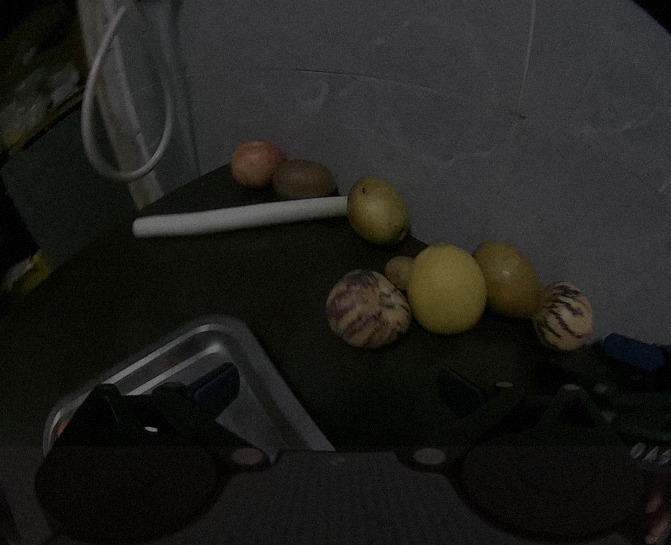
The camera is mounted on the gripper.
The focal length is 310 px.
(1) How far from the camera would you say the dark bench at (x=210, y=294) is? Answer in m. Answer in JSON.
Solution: {"estimate_m": 0.246}
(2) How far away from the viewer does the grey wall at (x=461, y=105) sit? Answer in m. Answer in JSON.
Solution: {"estimate_m": 0.182}
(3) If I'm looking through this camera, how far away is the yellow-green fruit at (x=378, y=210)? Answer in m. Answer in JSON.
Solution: {"estimate_m": 0.246}
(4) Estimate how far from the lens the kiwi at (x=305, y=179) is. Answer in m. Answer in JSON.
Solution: {"estimate_m": 0.292}
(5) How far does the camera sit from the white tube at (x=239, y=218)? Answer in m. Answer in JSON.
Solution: {"estimate_m": 0.281}
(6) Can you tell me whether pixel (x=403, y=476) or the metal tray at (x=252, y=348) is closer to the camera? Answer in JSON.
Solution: {"estimate": "pixel (x=403, y=476)"}
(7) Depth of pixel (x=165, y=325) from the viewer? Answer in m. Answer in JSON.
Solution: {"estimate_m": 0.226}
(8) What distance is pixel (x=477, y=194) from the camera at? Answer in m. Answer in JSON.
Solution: {"estimate_m": 0.219}
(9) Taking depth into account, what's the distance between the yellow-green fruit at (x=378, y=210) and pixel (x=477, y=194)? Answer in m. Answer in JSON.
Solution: {"estimate_m": 0.082}
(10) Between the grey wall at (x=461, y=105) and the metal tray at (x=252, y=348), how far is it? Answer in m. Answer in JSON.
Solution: {"estimate_m": 0.222}
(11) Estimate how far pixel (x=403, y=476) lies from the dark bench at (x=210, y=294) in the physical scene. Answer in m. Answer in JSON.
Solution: {"estimate_m": 0.234}
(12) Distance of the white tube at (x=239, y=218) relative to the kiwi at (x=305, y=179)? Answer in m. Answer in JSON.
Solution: {"estimate_m": 0.074}
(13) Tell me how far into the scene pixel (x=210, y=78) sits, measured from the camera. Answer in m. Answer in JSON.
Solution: {"estimate_m": 0.358}
